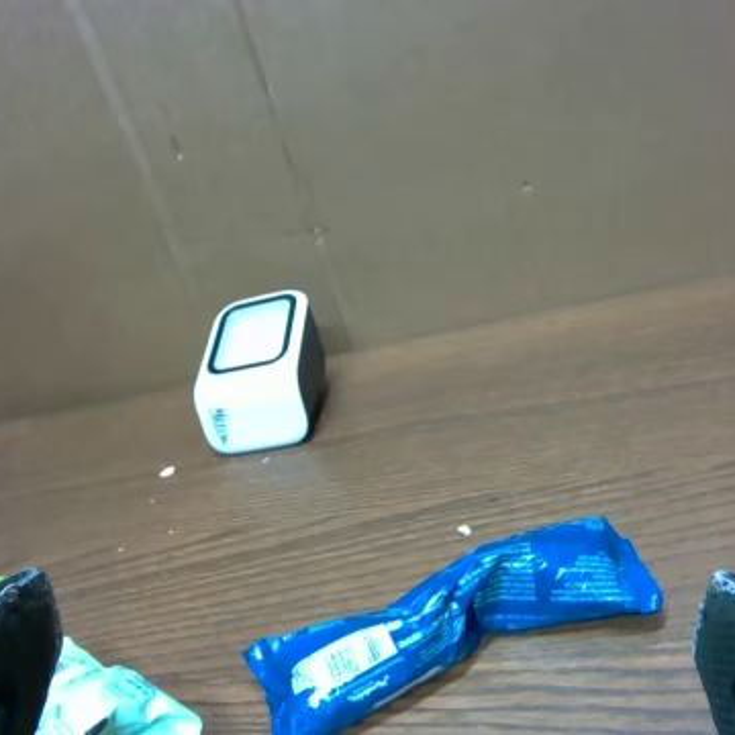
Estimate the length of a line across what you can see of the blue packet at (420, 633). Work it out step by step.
True span: about 17.9 cm
Opposite edges: (266, 692), (635, 553)
Apparent span = sqrt((635 - 266)^2 + (692 - 553)^2) = 394 px
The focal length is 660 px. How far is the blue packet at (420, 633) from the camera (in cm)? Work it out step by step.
Distance from the camera = focal length * true span / apparent span = 660 * 17.9 / 394 = 30.0 cm
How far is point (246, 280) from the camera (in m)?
0.656
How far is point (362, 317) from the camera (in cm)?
65.6
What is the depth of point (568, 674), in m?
0.283
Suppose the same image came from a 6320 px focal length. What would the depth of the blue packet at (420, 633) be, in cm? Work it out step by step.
Distance from the camera = focal length * true span / apparent span = 6320 * 17.9 / 394 = 287.1 cm
